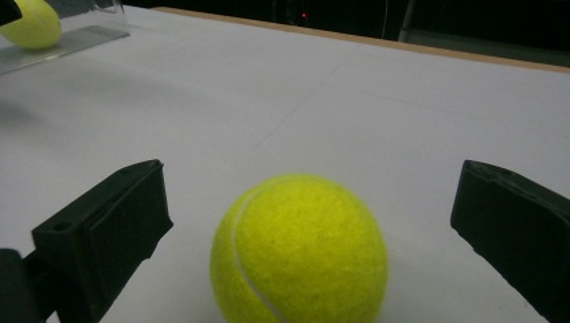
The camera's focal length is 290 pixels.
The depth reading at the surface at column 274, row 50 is 15.4 inches.
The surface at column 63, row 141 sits 9.0 inches from the camera.
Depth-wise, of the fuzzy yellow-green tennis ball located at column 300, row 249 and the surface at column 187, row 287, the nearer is the fuzzy yellow-green tennis ball located at column 300, row 249.
